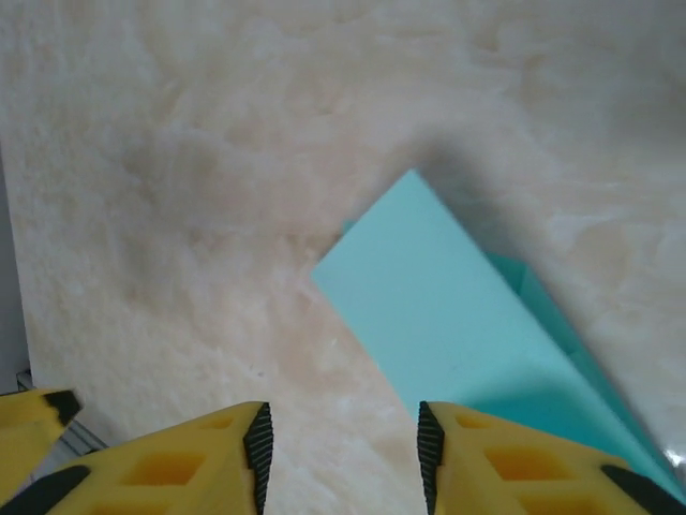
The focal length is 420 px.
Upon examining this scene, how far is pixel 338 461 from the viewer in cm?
26.7

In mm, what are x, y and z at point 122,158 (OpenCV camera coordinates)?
(-184, -87, 350)

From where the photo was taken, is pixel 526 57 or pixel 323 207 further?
pixel 323 207

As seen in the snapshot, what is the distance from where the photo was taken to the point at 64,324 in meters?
0.479

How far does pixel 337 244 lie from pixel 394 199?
0.045 m

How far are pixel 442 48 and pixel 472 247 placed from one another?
9.0cm

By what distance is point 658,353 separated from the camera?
16.0cm

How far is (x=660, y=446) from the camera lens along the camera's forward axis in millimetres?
165

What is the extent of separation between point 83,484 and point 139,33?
0.339 metres

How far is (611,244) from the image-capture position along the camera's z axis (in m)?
0.163

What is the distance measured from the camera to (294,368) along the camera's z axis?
27.5cm

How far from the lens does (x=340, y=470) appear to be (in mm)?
267

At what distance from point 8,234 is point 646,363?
67.3 centimetres

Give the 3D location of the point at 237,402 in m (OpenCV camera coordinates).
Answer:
(-0.080, 0.106, 0.316)

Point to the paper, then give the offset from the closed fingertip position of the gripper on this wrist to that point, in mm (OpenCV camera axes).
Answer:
(450,311), offset (48, -13, 97)

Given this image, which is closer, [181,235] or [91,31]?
[181,235]

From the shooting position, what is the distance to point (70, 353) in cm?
48.3

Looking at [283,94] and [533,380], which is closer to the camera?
[533,380]
